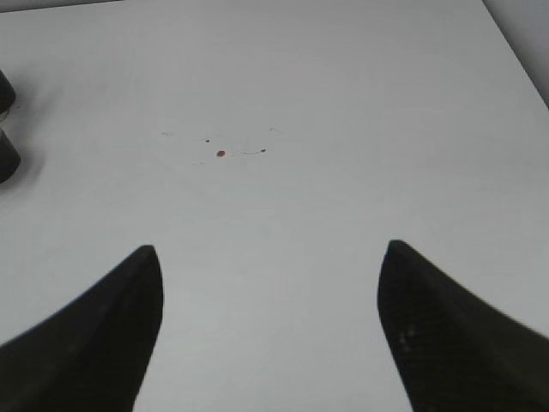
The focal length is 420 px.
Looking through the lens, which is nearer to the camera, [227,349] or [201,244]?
[227,349]

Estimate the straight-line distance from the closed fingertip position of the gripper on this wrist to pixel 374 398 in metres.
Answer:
0.222

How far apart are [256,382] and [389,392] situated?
93 millimetres

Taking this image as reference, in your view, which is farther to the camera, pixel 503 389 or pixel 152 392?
pixel 152 392

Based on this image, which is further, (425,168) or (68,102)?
(68,102)

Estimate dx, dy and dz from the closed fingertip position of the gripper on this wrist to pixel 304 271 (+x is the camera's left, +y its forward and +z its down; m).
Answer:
(-0.025, 0.234, 0.043)

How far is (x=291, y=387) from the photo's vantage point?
0.996 ft

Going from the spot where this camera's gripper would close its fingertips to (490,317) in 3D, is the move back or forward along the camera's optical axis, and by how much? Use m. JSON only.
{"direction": "back", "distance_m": 0.039}

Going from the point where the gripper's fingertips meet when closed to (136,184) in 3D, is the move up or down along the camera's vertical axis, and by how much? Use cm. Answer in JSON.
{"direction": "up", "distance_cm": 3.2}

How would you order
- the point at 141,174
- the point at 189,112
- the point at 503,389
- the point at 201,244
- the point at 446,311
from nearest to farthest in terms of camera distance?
the point at 503,389
the point at 446,311
the point at 201,244
the point at 141,174
the point at 189,112

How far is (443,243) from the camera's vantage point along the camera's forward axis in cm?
36.1

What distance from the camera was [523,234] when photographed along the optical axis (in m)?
0.361

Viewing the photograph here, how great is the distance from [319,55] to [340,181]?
199 millimetres

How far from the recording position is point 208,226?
0.389 m

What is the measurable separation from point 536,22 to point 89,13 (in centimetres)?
59.8

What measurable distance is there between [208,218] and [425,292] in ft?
1.036

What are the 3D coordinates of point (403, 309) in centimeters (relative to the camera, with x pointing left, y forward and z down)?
(-3.1, 10.5, 2.9)

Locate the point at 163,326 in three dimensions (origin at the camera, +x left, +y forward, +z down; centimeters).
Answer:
(9.0, 33.7, 10.8)

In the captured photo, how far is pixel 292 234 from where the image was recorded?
0.377 m

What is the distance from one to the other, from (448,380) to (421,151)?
365 mm

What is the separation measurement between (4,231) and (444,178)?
42.0 centimetres

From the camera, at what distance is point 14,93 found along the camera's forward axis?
0.513m

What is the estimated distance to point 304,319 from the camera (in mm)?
331

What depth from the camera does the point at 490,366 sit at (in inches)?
2.69

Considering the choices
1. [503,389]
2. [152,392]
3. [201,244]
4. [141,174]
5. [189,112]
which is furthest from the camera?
[189,112]

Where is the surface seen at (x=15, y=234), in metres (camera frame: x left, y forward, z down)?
(0.246, 0.400, 0.042)

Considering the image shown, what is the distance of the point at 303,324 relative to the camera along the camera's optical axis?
32.9cm
